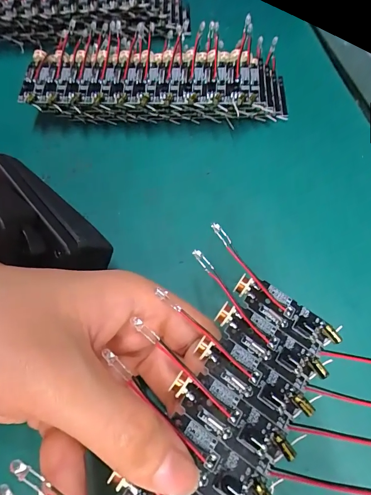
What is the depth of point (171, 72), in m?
0.224
